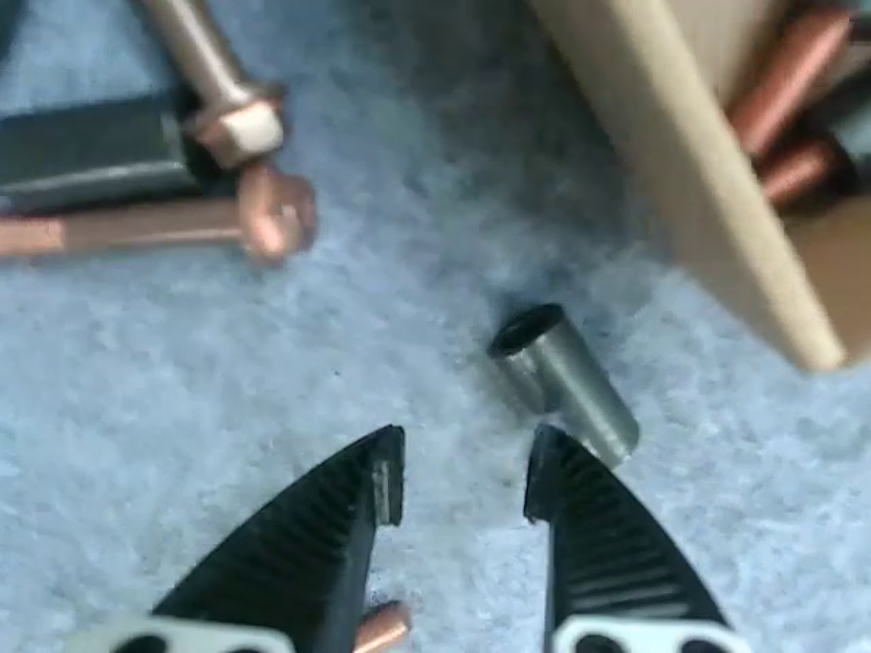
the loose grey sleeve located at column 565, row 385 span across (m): 0.017
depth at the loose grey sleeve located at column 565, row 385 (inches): 4.8
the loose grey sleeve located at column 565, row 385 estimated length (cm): 3.8
